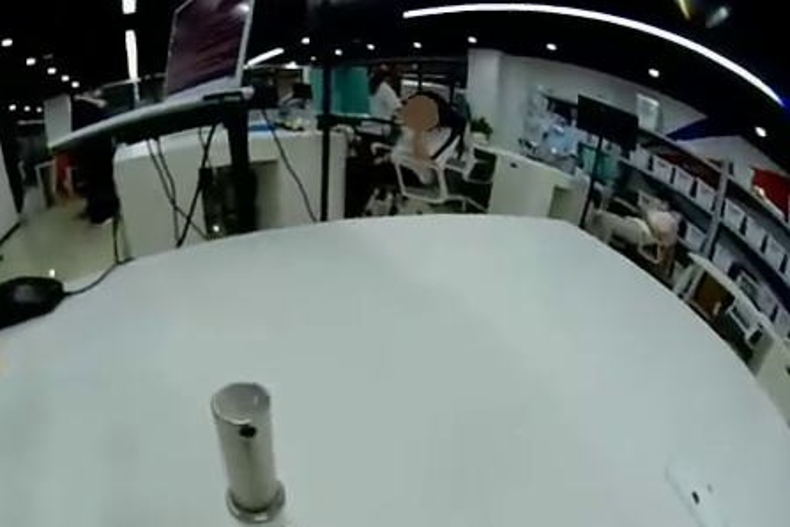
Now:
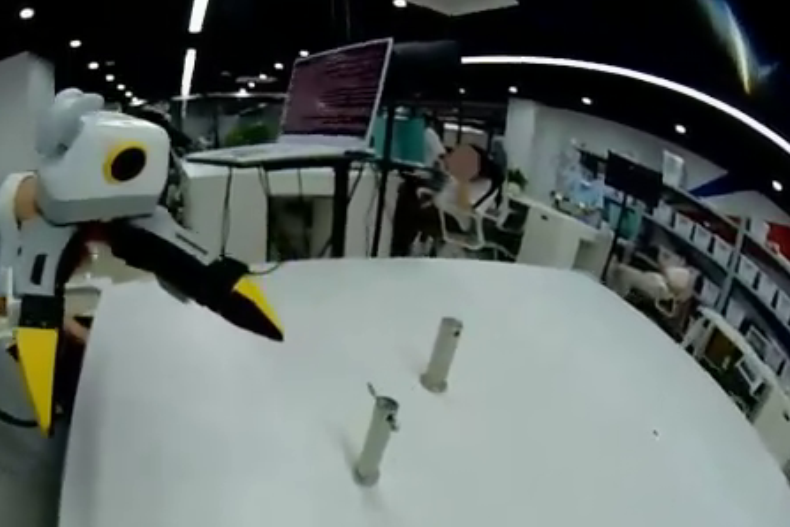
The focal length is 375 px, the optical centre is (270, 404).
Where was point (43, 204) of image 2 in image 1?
moved
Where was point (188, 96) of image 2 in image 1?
[137, 78]
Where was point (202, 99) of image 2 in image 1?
[151, 80]
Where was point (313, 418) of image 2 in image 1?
out of view
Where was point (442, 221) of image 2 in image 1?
[399, 176]
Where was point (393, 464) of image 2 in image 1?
out of view
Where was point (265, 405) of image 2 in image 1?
out of view
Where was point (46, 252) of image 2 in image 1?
moved
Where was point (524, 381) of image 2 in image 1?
[471, 449]
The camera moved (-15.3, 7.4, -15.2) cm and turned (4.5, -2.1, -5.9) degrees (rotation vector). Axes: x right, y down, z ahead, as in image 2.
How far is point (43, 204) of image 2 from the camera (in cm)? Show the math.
Match in image 1: it moved, so can't triangulate
Depth by eye ≈ 16.5 cm
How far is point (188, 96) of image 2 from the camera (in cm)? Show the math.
Match in image 1: (137, 78)
Lens distortion: too large to triangulate
Depth by eye ≈ 384.4 cm
